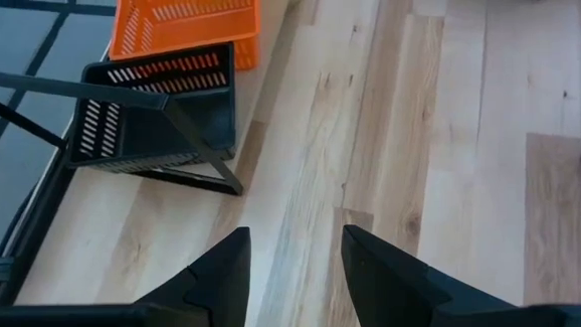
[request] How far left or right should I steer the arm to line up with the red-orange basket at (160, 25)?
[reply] 141 mm to the left
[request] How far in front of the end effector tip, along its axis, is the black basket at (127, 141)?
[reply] approximately 247 mm
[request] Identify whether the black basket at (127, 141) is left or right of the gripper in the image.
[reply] left
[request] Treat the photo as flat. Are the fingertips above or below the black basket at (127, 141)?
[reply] below
